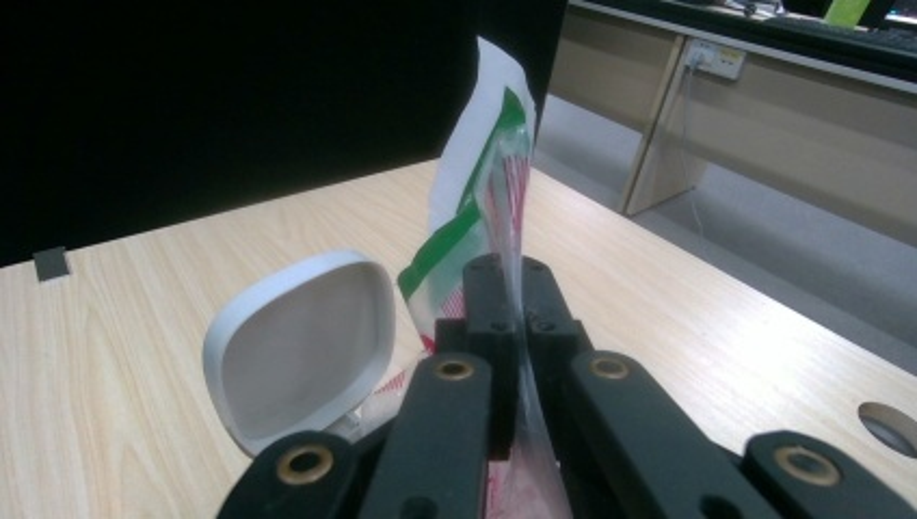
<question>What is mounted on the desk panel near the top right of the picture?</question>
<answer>It is a power outlet with a cord plugged into it.</answer>
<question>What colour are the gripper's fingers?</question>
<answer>Black</answer>
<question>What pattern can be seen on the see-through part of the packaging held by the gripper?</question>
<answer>It has thin pinkish-red stripes.</answer>
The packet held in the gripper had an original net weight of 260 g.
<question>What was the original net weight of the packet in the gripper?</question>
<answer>260 g</answer>
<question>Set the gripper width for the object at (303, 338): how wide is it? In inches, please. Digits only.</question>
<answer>3</answer>
